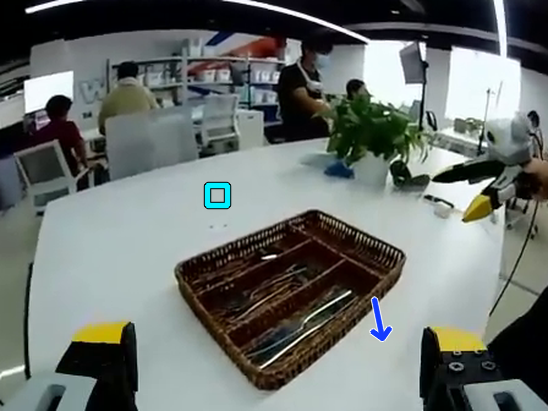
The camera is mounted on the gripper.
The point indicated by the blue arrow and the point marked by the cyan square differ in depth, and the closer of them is the point indicated by the blue arrow.
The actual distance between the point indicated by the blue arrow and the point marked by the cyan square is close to 56.8 centimeters.
